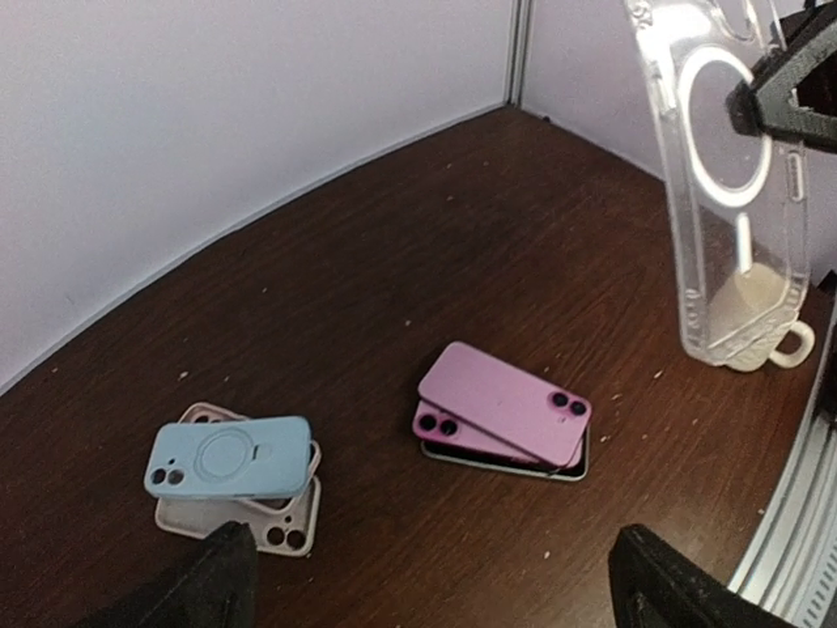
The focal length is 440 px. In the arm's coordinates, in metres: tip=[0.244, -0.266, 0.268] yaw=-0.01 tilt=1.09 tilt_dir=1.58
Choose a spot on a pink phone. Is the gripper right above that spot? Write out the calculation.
Pink phone: pixel (536, 418)
Going straight down, the gripper lands at: (443, 602)
Gap right in the picture ≈ 0.081 m
Gap up in the picture ≈ 0.148 m
Picture right, in the arm's axes = (cos(yaw), sin(yaw)) = (cos(-0.01), sin(-0.01)) = (1.000, -0.010)
Picture up, in the arm's axes = (-sin(yaw), cos(yaw)) = (0.010, 1.000)
Move = gap right · picture right + gap up · picture up = 0.081 · (1.000, -0.010) + 0.148 · (0.010, 1.000) = (0.082, 0.147) m
Goal = tip + move = (0.244, -0.266) + (0.082, 0.147) = (0.326, -0.119) m
Distance to move = √(0.082² + 0.147²) = 0.168 m
Lined up (within 0.02 m)? 0.168 ≥ 0.02, so no
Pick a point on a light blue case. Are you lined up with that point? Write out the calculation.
Light blue case: pixel (254, 458)
Going straight down, the gripper lands at: (443, 602)
Gap right in the picture ≈ -0.153 m
Gap up in the picture ≈ 0.103 m
Picture right, in the arm's axes = (cos(yaw), sin(yaw)) = (cos(-0.01), sin(-0.01)) = (1.000, -0.010)
Picture up, in the arm's axes = (-sin(yaw), cos(yaw)) = (0.010, 1.000)
Move = gap right · picture right + gap up · picture up = -0.153 · (1.000, -0.010) + 0.103 · (0.010, 1.000) = (-0.152, 0.105) m
Goal = tip + move = (0.244, -0.266) + (-0.152, 0.105) = (0.092, -0.161) m
Distance to move = √((-0.152)² + 0.105²) = 0.185 m
Lined up (within 0.02 m)? 0.185 ≥ 0.02, so no
